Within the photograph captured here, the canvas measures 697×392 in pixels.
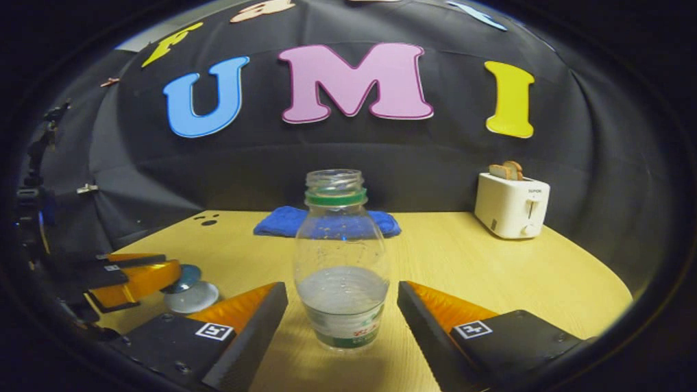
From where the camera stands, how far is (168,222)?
0.64 m

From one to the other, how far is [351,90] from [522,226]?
1.837ft

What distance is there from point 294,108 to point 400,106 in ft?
0.90

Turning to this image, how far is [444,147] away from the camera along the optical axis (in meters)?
0.56

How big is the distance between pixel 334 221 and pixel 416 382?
0.18 m

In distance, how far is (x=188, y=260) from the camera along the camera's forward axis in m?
0.37

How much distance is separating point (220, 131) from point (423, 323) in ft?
2.37

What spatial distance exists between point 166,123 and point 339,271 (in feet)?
2.79

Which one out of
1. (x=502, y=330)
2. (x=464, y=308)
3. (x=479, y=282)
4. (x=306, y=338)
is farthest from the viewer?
(x=479, y=282)

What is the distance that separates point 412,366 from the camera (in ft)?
0.47

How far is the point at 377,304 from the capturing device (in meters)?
0.14

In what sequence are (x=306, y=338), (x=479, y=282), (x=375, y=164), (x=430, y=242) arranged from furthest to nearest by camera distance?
(x=375, y=164), (x=430, y=242), (x=479, y=282), (x=306, y=338)

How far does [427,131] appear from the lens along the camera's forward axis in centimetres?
55.0

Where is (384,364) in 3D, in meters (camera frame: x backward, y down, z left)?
(-0.151, 0.173, -0.037)

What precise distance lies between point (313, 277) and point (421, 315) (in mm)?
74

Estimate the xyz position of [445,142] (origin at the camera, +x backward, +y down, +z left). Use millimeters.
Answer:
(-554, -170, -258)

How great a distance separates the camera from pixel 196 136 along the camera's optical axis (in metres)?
0.59

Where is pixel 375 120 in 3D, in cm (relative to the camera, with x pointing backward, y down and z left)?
(-55.4, -22.4, -7.2)

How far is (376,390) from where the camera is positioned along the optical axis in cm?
11.8

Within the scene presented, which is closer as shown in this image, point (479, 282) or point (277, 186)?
point (479, 282)

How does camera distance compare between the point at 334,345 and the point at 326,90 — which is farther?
the point at 326,90

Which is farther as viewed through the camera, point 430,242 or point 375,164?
point 375,164

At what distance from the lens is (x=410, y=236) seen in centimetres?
47.0
